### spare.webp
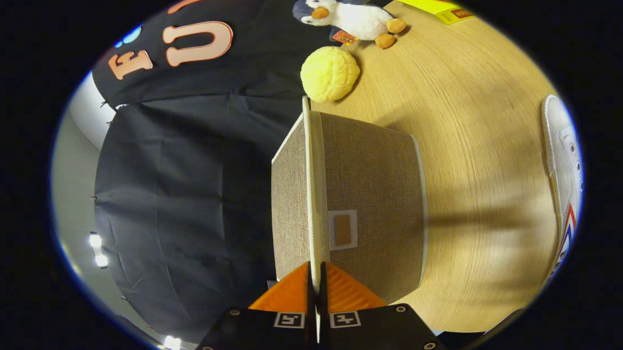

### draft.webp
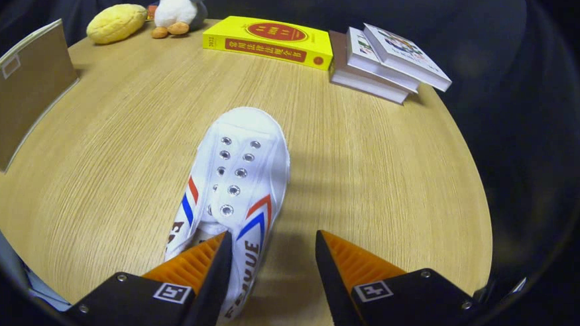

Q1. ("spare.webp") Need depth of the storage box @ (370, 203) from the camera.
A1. ~17 centimetres

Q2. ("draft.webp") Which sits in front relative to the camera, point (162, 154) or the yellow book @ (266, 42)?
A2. point (162, 154)

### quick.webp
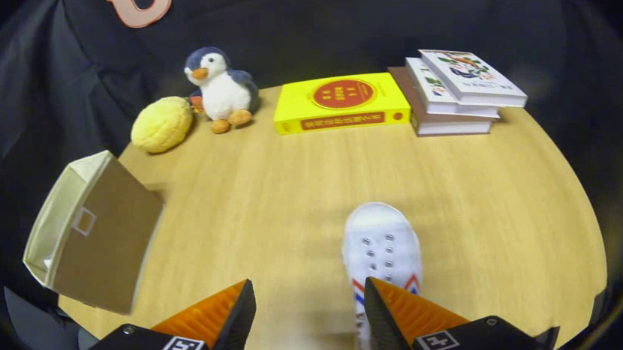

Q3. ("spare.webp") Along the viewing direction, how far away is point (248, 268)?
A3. ~82 centimetres

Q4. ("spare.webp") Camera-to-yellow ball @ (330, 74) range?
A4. ~34 centimetres

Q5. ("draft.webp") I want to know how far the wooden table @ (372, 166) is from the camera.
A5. ~26 centimetres

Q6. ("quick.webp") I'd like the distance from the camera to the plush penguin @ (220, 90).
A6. ~49 centimetres

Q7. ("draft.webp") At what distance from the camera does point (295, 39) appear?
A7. ~37 centimetres

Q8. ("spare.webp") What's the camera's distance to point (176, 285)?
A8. ~65 centimetres

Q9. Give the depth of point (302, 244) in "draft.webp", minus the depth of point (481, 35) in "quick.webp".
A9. -27 centimetres

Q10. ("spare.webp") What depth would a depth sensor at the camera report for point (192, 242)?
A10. ~75 centimetres

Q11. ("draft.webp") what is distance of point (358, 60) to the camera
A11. ~33 centimetres

